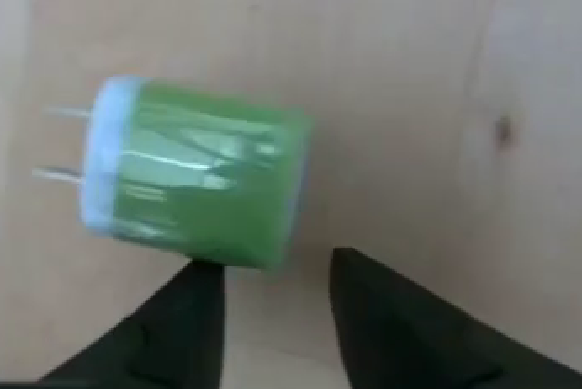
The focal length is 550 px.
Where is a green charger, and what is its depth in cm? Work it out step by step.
Pixel: (189, 181)
Endpoints: (87, 149), (299, 196)
Size in the image = sqrt((299 - 87)**2 + (196 - 149)**2) = 217 px
Real size ~ 3.3 cm
Distance = focal length * real size / size in the image = 550 * 3.3 / 217 = 8.4 cm
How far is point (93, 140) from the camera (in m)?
0.083
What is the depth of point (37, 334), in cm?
12.3
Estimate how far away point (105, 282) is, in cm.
11.8
